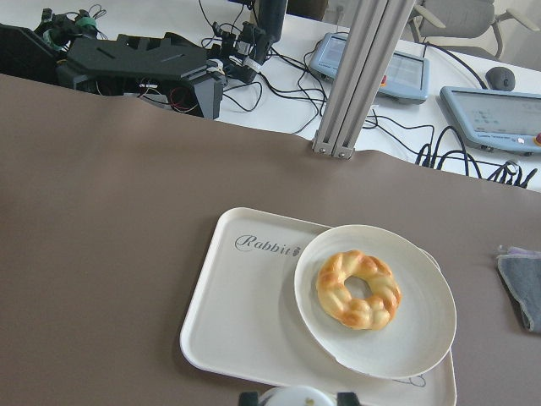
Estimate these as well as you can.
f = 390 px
Quick check: width of the plate?
Approximately 197 millimeters.
